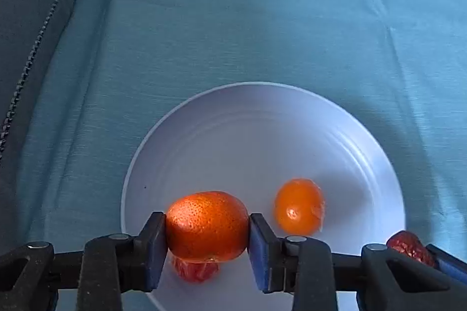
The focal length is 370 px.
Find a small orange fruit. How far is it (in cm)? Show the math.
Pixel: (297, 205)
Opposite edges: (273, 204), (325, 209)
Apparent size = sqrt((325 - 273)**2 + (209 - 204)**2) = 52 px
Physical size ~ 3.5 cm
Depth = focal length * physical size / apparent size = 370 * 3.5 / 52 = 24.9 cm
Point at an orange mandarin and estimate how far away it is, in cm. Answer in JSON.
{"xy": [208, 225], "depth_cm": 12.9}
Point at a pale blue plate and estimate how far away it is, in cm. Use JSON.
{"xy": [260, 118], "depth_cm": 28.8}
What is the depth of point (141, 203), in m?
0.241
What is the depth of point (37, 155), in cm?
26.9
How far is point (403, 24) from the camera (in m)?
0.372
